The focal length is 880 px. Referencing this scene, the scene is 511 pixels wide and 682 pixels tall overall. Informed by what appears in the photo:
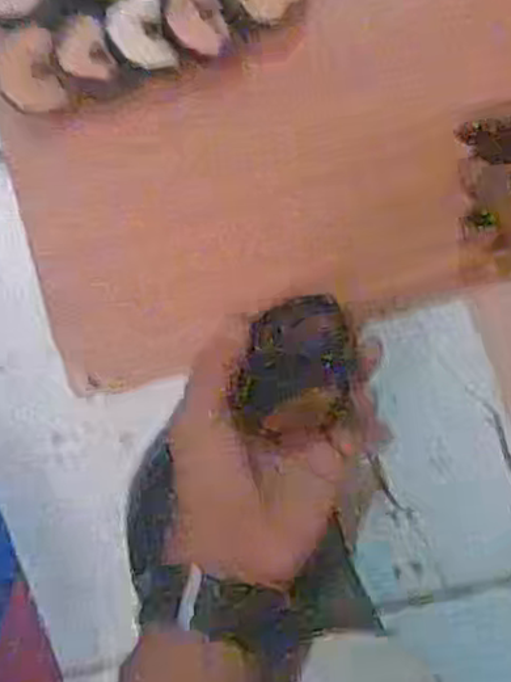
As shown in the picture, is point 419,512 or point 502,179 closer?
point 502,179

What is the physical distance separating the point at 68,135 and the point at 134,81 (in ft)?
0.17

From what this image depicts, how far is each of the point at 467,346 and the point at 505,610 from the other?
151 mm

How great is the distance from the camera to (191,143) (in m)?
0.49

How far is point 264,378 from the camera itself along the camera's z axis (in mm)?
429

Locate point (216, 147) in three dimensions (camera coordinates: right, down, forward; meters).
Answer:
(-0.022, -0.110, 0.493)

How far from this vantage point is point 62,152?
0.51 m

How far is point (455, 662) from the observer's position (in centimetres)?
52.1

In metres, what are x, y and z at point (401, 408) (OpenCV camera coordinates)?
(0.086, 0.039, 0.520)

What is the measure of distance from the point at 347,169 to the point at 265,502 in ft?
0.64

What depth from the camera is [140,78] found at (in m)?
0.49

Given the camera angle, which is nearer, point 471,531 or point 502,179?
point 502,179

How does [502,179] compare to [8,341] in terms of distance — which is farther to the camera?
[8,341]

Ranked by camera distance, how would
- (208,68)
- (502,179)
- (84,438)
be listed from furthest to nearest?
(84,438) → (208,68) → (502,179)

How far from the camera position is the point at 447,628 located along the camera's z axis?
523 millimetres

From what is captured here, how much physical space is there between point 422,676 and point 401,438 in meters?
0.12

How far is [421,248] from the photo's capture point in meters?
0.51

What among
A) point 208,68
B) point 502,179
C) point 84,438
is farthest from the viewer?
point 84,438

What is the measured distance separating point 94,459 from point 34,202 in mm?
155

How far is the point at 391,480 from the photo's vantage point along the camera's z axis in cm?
52.4

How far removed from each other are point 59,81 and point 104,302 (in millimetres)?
130

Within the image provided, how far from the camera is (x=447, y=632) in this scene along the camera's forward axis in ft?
1.72

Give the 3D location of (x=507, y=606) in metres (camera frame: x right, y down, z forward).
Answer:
(0.145, 0.150, 0.520)
